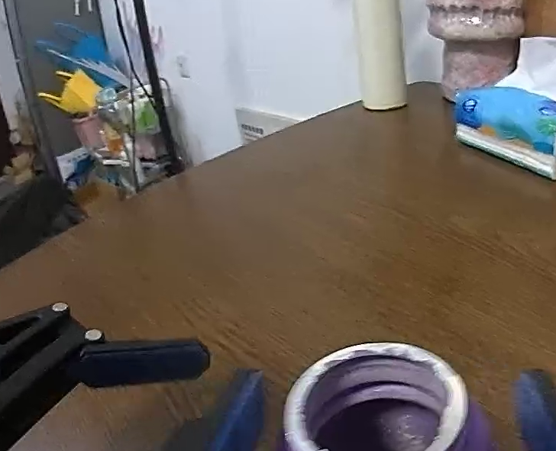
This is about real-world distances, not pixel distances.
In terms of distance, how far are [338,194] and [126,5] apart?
2012mm

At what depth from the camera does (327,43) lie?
3.116 feet

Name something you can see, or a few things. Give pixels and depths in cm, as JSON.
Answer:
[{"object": "tissue box", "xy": [536, 130], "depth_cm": 36.1}, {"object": "white flask", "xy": [379, 31], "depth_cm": 56.9}, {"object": "pink vase", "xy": [475, 1], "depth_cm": 49.7}]

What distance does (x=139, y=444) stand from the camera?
0.223m

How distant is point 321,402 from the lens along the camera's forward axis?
0.379ft

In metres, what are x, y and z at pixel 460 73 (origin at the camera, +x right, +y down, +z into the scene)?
(0.236, -0.208, 0.573)

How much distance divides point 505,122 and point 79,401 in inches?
16.29

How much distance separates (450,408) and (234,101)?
1.391 m

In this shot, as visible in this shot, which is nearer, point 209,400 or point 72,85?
point 209,400

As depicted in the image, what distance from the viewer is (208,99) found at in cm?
156.6

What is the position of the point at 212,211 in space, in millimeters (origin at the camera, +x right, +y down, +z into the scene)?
(-62, -13, 443)

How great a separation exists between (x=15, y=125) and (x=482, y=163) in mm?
3974

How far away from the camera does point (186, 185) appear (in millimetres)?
518

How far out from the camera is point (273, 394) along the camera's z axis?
0.237m

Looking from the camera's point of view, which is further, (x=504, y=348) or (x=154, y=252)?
(x=154, y=252)

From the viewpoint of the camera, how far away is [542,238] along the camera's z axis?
29.8 centimetres

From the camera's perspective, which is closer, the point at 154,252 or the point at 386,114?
the point at 154,252

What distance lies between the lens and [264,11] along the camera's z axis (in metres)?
1.088
